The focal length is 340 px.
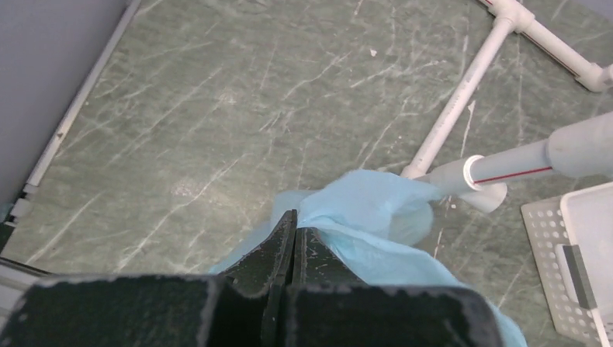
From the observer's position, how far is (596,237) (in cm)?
51.0

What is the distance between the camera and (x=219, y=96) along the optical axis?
0.456 m

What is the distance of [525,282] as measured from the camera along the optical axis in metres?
0.480

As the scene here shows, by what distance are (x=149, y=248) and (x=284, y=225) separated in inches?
13.60

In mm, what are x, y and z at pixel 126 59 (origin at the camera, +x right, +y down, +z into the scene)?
(-236, -150, 445)

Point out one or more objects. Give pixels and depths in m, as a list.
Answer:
- plastic bag (375, 196): 0.153 m

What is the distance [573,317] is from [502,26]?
44.1 cm

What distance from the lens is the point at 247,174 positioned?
44.2cm

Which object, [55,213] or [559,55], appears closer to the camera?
[55,213]

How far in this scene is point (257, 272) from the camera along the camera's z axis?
81mm

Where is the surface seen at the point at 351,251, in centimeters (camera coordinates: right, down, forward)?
(1.9, 3.3, 14.2)

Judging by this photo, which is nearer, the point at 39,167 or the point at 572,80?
the point at 39,167

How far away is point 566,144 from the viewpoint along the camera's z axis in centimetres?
20.2

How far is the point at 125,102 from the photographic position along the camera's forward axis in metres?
0.434

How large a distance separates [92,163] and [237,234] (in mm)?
198

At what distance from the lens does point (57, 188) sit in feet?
1.321

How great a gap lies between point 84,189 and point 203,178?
0.140 meters

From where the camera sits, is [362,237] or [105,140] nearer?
[362,237]
